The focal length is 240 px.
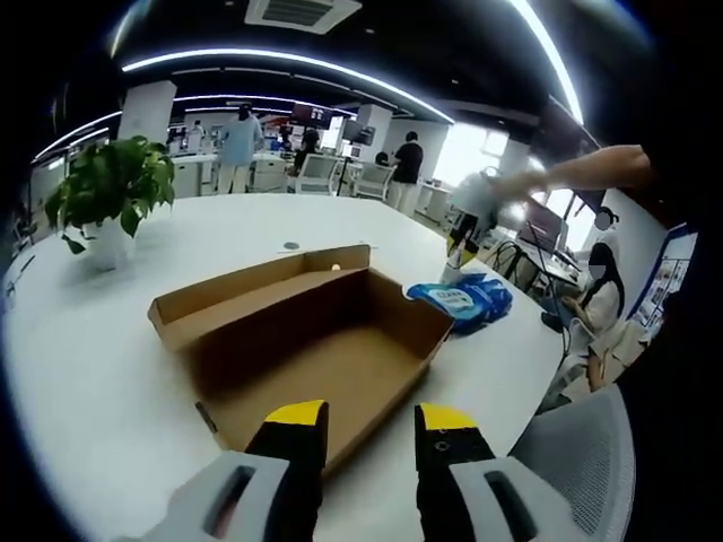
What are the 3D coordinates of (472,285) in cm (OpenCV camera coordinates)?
(23.9, -2.2, 53.1)

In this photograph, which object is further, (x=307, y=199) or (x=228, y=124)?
(x=228, y=124)

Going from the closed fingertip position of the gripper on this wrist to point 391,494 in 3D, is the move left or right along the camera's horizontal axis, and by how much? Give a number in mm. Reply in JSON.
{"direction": "right", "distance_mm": 22}

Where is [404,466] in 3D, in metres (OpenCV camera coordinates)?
(0.035, 0.185, 0.205)

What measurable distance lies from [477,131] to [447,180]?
1.321m

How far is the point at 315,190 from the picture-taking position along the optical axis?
2.534 m

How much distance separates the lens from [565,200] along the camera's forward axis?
2.420 meters

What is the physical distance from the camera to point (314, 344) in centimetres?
31.9

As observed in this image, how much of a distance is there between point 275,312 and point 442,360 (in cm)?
26.1

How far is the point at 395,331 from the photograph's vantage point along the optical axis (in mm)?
360

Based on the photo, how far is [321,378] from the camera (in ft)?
0.904

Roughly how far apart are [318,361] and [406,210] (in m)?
3.800

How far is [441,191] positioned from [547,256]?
3459mm

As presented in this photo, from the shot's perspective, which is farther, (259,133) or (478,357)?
(259,133)

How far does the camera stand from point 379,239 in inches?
28.93

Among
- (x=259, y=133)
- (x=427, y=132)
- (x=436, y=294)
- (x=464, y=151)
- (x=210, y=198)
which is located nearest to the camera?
(x=436, y=294)

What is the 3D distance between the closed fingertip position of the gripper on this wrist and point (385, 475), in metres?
0.153

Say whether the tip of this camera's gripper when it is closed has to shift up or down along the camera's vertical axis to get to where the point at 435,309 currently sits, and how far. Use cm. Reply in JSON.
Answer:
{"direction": "up", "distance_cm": 3.0}

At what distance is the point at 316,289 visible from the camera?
29.9 cm

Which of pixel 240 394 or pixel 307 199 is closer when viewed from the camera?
pixel 240 394

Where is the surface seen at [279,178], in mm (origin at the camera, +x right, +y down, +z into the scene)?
(-1157, -1445, 2570)

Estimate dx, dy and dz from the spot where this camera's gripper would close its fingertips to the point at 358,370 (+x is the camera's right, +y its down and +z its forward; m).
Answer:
(-0.015, 0.050, 0.177)

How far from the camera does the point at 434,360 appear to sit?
357 mm

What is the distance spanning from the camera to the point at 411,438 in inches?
9.34

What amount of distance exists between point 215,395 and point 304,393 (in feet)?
0.352

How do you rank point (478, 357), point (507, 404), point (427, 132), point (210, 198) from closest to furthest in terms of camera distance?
point (507, 404) → point (478, 357) → point (210, 198) → point (427, 132)

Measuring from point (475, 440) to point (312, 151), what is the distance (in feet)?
9.411
